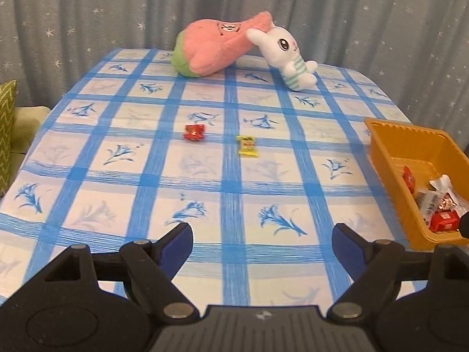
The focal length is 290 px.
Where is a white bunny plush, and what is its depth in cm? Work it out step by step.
Position in the image: (278, 46)
Opposite edges: (266, 32), (312, 87)
Size in the image = sqrt((312 - 266)**2 + (87 - 32)**2) = 72 px
True size ~ 16.0 cm
Distance from the camera = focal length * true size / size in the image = 290 * 16.0 / 72 = 64.4 cm
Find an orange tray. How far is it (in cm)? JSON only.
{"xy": [430, 153], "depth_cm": 52.4}
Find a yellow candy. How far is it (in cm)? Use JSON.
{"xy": [248, 149], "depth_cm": 46.1}
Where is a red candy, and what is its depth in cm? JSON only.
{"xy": [194, 132], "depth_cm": 45.7}
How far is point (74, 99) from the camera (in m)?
0.498
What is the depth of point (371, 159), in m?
0.485
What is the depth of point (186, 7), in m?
0.767
